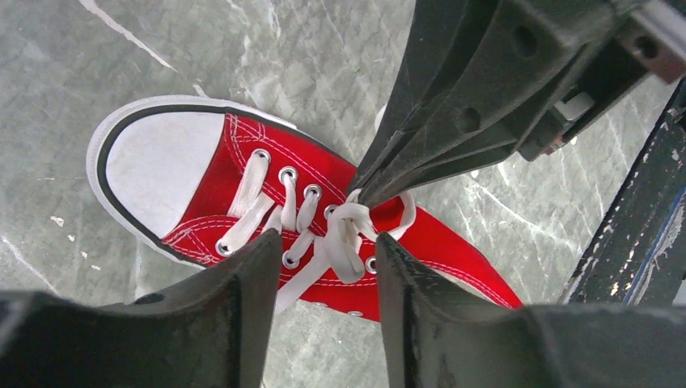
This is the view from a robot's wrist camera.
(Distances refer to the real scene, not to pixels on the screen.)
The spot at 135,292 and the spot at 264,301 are 116 millimeters apart.
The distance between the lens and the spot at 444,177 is 171 millimeters.
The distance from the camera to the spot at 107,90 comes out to 186 millimeters.
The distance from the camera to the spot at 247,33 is 209 millimeters.
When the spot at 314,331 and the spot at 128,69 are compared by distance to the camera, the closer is the spot at 128,69.
